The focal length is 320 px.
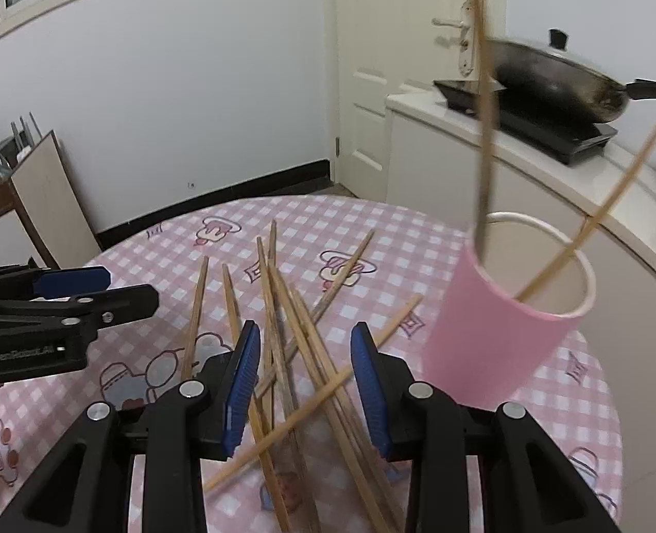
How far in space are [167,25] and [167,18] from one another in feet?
0.108

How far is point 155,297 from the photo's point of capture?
0.154 meters

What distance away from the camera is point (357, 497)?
149 mm

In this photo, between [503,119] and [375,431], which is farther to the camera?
[503,119]

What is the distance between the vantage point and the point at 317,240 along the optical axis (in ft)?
1.049

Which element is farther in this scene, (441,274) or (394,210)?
(394,210)

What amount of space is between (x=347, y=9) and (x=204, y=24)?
639mm

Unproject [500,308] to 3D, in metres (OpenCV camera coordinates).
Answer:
(0.076, 0.019, 0.125)

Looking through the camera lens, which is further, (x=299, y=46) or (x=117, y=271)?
(x=299, y=46)

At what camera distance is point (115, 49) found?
877 millimetres

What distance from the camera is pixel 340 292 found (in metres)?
0.268

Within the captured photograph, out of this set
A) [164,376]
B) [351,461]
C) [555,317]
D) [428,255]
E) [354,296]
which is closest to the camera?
[555,317]

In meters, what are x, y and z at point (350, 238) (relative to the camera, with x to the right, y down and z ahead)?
(0.023, -0.028, 0.320)

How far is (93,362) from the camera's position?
0.204 metres

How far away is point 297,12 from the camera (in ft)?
3.774

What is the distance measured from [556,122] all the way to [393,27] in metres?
0.904

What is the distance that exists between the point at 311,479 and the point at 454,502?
143 mm

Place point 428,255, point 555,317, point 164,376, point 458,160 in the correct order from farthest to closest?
point 458,160 → point 428,255 → point 164,376 → point 555,317

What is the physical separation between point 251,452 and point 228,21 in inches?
60.23

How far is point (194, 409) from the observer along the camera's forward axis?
6.7 centimetres

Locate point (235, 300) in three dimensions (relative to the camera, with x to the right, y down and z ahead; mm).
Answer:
(-78, 29, 261)

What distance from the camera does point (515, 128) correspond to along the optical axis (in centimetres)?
37.2

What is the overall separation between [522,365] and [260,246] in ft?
0.793
